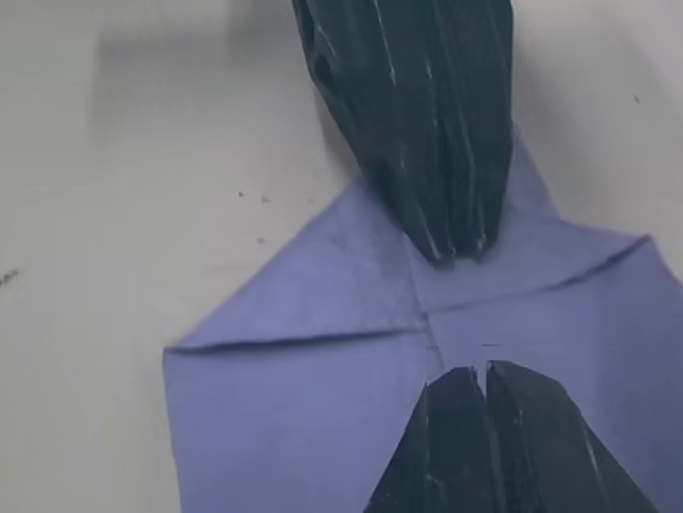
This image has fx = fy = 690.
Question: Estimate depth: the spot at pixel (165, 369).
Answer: About 0.107 m.

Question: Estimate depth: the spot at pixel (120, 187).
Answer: About 0.133 m.

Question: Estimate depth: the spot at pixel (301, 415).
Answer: About 0.100 m.

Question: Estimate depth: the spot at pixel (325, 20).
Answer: About 0.111 m.

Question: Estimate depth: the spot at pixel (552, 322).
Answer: About 0.110 m.

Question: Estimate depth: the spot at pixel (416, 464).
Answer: About 0.070 m.

